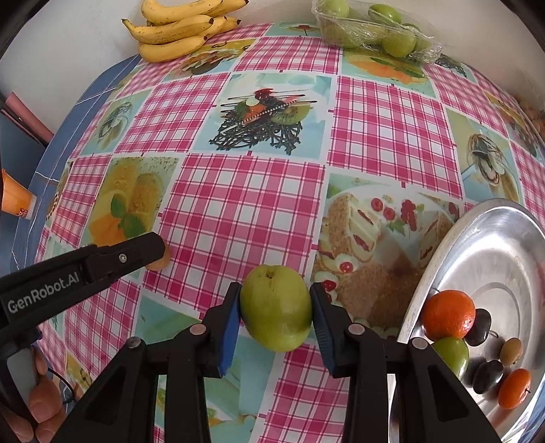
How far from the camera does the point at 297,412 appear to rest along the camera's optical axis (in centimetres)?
10.5

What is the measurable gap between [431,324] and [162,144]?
10.79 inches

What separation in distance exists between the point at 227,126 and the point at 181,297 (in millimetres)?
156

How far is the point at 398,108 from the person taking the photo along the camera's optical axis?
0.558 feet

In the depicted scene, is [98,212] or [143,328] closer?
[143,328]

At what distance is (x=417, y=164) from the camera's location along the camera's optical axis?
15.0cm

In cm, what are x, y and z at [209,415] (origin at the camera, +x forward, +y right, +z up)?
(10.9, -4.8, -14.4)

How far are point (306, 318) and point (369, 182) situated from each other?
109 millimetres

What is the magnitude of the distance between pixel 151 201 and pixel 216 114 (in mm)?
108

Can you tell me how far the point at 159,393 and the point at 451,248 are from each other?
23.8cm

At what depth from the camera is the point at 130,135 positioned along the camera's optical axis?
0.220m

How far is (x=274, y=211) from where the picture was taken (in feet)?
0.508

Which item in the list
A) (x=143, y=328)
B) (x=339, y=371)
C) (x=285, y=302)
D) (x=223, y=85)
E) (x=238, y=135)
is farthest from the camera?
(x=223, y=85)

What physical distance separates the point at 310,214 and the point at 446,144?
6.27 inches

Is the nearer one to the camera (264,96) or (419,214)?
(419,214)

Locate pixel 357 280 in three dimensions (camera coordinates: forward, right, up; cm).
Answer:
(13.1, 5.5, -3.8)

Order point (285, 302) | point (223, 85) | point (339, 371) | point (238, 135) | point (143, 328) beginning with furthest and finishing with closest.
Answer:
point (223, 85)
point (238, 135)
point (143, 328)
point (285, 302)
point (339, 371)

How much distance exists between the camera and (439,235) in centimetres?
12.9

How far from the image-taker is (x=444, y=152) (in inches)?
5.88

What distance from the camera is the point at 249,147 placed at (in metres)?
0.177

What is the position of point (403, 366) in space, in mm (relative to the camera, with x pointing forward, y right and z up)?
(59, 51, -55)

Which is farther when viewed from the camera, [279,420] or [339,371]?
[279,420]

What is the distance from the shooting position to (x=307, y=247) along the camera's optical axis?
0.143 meters
